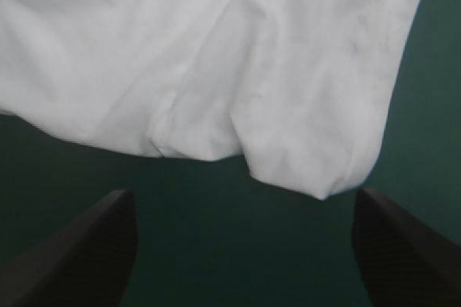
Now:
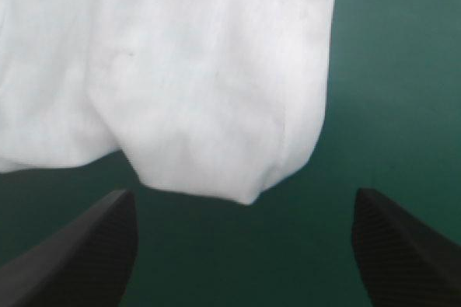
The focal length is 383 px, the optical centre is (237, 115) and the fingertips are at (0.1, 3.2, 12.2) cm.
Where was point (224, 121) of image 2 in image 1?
[311, 145]
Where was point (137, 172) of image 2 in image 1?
[250, 169]
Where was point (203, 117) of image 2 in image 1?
[298, 141]
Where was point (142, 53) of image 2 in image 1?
[267, 97]
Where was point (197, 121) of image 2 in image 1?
[293, 143]
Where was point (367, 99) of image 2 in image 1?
[410, 145]
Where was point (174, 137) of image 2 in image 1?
[277, 150]
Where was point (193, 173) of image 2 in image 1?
[287, 175]
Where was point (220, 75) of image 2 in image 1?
[312, 117]
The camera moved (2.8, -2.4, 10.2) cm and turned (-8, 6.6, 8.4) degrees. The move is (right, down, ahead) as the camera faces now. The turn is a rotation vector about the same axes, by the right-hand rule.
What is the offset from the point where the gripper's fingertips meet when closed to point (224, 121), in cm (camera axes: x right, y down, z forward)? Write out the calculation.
Same point in image 1: (311, 145)
Lens distortion: small
Without the rotation = (311, 145) rotated by (8, -6.6, -8.4) degrees = (266, 84)
Parallax in x = 266 - 224 = 42 px
Pixels from centre = 266 - 237 = 29 px
Depth = (focal length * move right - pixels from centre * move ahead) / parallax = (383 * 2.8 - 29 * 10.2) / 42 = (1072.4 - 295.8) / 42 = 776.6 / 42 = 18.5 cm
Right of the camera = (x - centre x) * depth / focal length = (224 - 237) * 18.5 / 383 = -0.6 cm
Down from the camera = (y - centre y) * depth / focal length = (121 - 115) * 18.5 / 383 = 0.3 cm
Offset = (right, down, depth) - fingertips = (-0.6, 0.3, 18.5) - (0.1, 3.2, 12.2) = (-0.7, -2.9, 6.3) cm
Is that point where the fingertips would close? no
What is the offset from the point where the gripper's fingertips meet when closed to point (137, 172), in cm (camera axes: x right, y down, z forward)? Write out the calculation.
Same point in image 1: (250, 169)
Lens distortion: small
Without the rotation = (250, 169) rotated by (8, -6.6, -8.4) degrees = (210, 116)
Parallax in x = 210 - 137 = 73 px
Pixels from centre = 210 - 237 = -27 px
Depth = (focal length * move right - pixels from centre * move ahead) / parallax = (383 * 2.8 - (-27) * 10.2) / 73 = (1072.4 - (-275.4)) / 73 = 1347.8 / 73 = 18.5 cm
Right of the camera = (x - centre x) * depth / focal length = (137 - 237) * 18.5 / 383 = -4.8 cm
Down from the camera = (y - centre y) * depth / focal length = (172 - 115) * 18.5 / 383 = 2.8 cm
Offset = (right, down, depth) - fingertips = (-4.8, 2.8, 18.5) - (0.1, 3.2, 12.2) = (-4.9, -0.4, 6.3) cm
Is that point where the fingertips would close? no
